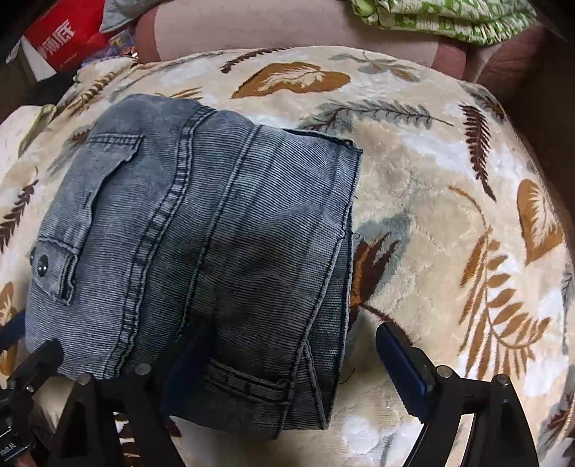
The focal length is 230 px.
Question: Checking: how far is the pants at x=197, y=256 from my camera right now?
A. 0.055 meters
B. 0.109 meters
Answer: B

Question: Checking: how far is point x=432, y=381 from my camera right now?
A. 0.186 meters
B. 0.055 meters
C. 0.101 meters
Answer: B

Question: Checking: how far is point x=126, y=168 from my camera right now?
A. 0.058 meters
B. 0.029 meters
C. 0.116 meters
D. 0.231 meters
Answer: C

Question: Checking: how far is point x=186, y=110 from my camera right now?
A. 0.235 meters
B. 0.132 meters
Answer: B

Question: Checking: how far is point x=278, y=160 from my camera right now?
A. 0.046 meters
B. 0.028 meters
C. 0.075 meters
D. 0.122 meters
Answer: D

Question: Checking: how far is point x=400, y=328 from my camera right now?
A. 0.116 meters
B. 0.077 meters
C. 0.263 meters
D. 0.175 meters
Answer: A

